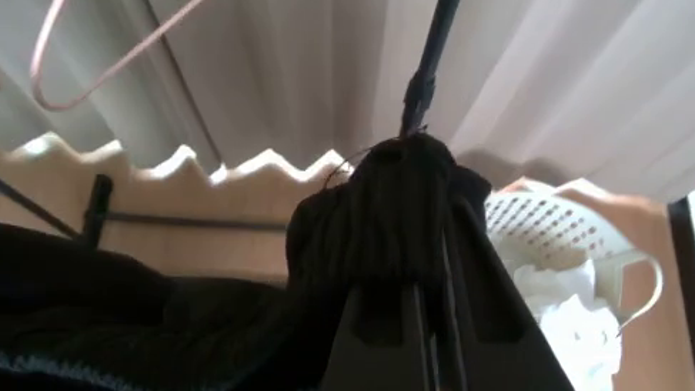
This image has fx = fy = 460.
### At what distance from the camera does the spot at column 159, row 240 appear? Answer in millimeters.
1311 millimeters.

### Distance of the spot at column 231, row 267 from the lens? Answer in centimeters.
129.0 centimeters.

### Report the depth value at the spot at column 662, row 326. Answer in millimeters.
1286 millimeters.

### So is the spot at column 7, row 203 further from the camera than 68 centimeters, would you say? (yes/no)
Yes.

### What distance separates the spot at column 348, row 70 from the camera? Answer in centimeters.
98.0 centimeters.

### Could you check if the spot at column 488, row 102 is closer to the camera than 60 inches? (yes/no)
Yes.

